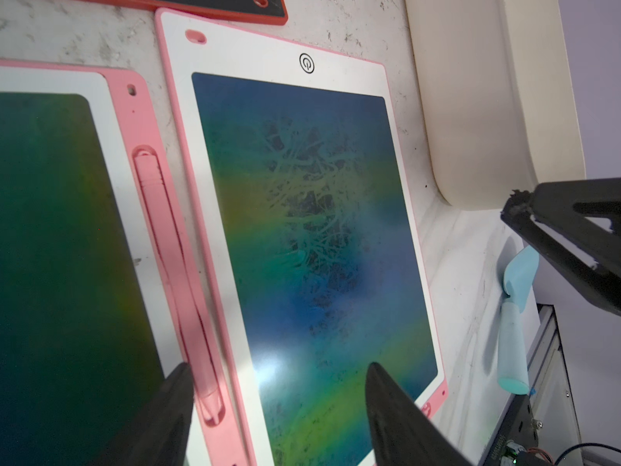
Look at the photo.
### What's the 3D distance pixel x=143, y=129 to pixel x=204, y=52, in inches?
~2.2 in

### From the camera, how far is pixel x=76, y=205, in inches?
I'd say 3.7 in.

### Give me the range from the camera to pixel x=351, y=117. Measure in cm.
Its depth is about 21.0 cm.

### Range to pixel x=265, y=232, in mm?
150 mm, roughly.

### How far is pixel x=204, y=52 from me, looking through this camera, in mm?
135 mm from the camera.

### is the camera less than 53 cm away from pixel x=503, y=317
Yes.

